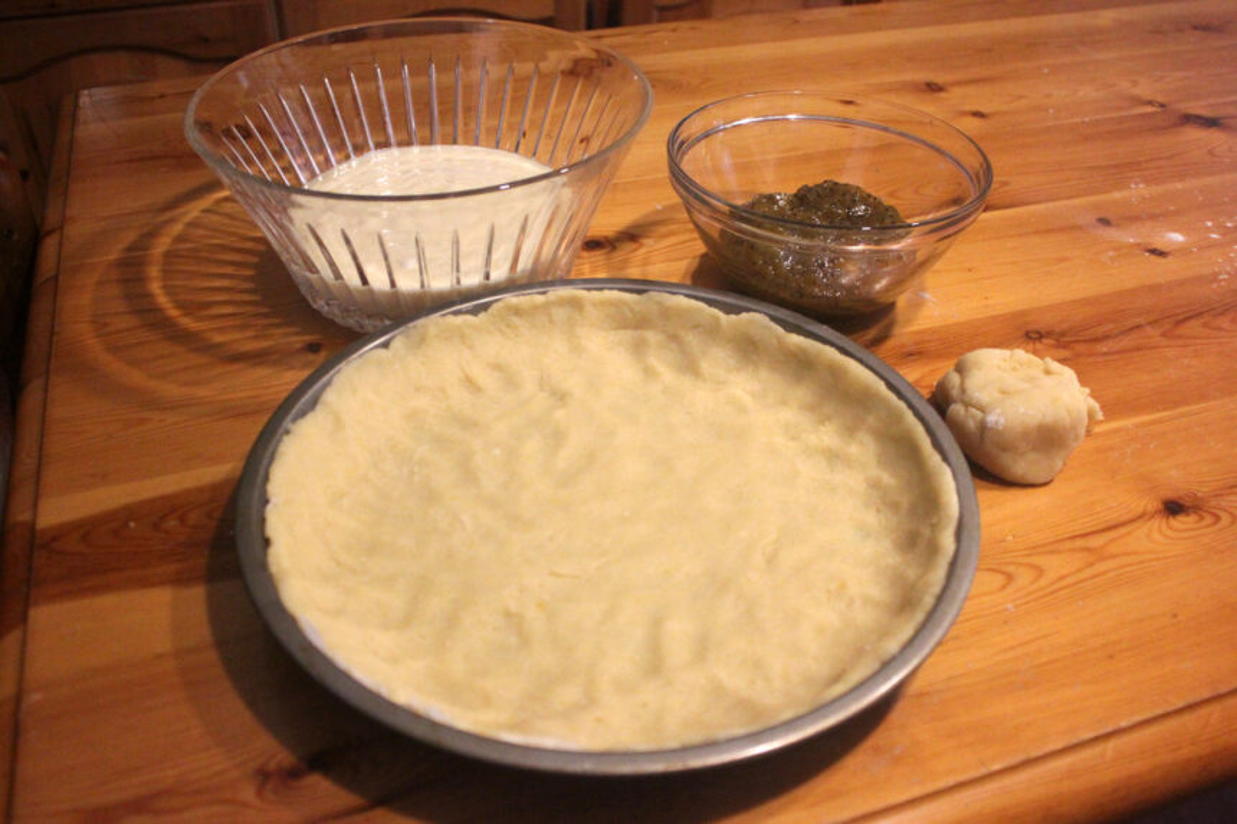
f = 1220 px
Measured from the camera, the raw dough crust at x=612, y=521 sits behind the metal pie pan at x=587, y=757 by 11 centimeters.
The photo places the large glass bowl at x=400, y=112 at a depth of 73 centimeters.
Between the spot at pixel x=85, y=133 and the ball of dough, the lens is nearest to the ball of dough.
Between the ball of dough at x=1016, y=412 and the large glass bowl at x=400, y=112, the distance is 41 centimeters.
